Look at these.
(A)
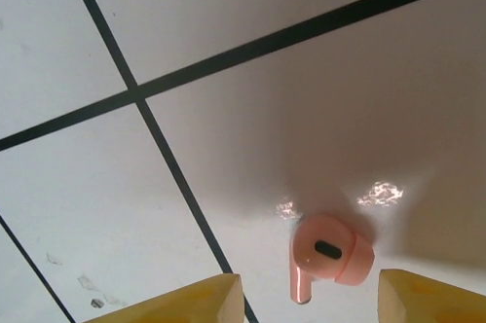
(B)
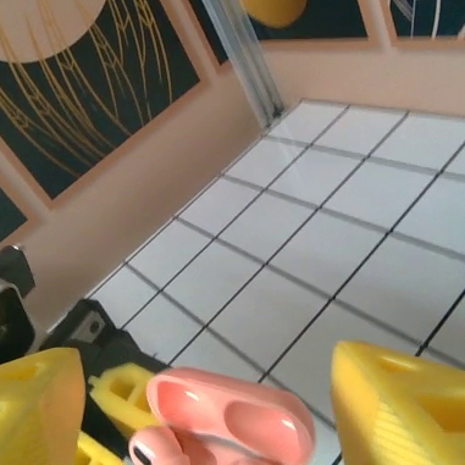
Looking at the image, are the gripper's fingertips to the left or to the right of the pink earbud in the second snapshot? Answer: right
